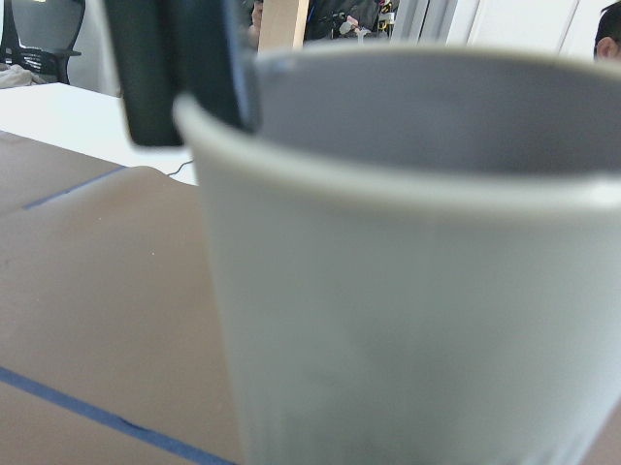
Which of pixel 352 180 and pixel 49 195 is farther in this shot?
pixel 49 195

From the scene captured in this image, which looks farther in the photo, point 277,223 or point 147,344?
point 147,344

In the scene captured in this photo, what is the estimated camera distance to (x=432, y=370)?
10.6 centimetres

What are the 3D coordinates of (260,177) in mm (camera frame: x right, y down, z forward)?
(-11, -11, 94)

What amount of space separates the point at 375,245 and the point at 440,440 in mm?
59

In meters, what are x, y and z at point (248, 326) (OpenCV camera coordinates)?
(-0.016, 0.025, 0.117)

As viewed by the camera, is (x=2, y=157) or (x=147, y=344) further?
(x=2, y=157)

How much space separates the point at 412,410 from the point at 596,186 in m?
0.07

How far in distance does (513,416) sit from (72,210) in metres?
0.57

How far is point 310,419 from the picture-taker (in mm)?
120

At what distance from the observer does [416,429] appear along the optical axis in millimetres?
114

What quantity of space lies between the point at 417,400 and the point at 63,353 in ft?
1.10

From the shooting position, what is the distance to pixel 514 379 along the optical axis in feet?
0.34

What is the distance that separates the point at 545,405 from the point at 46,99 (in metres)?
1.50

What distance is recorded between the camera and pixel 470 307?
0.10 metres

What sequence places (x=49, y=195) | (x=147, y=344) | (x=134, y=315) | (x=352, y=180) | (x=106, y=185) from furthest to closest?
(x=106, y=185), (x=49, y=195), (x=134, y=315), (x=147, y=344), (x=352, y=180)

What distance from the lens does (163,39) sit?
0.359 feet

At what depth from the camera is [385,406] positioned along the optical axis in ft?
0.37

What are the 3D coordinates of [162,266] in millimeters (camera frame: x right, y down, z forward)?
(-161, 39, 483)

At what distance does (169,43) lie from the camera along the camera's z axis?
0.11m

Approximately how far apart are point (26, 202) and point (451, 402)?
59.4 cm

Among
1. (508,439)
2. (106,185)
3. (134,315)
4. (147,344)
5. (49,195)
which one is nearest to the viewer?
(508,439)

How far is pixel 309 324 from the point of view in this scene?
0.355 ft
